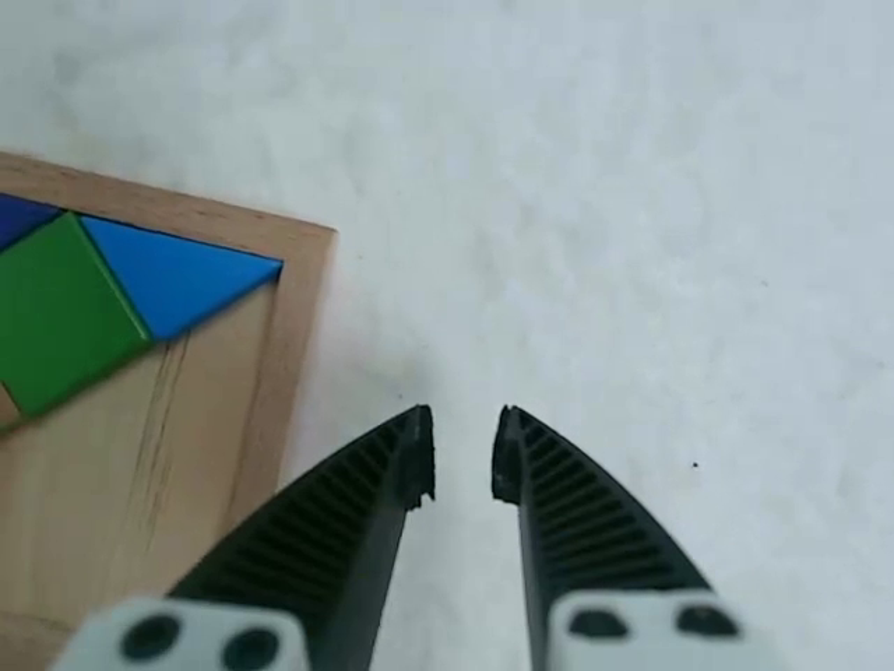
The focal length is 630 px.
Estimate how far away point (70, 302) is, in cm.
14.1
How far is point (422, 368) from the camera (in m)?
0.151
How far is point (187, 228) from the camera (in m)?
0.144
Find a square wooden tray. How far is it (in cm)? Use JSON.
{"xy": [301, 351], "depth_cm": 14.8}
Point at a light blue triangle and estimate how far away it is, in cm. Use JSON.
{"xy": [175, 273], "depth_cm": 14.3}
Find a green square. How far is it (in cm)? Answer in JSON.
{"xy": [56, 309], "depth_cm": 14.1}
